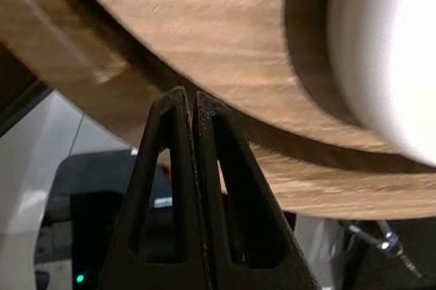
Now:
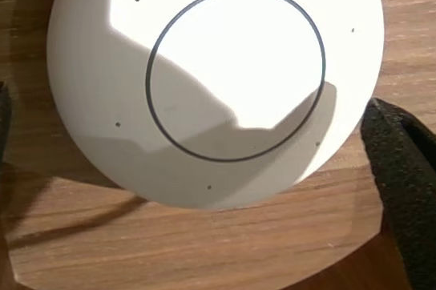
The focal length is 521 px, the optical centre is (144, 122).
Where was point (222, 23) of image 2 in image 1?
out of view
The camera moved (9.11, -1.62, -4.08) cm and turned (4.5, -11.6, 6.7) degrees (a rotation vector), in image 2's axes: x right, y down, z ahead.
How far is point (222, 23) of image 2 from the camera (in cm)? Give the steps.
In image 1: out of view, so can't triangulate
Estimated depth ≈ 12.3 cm
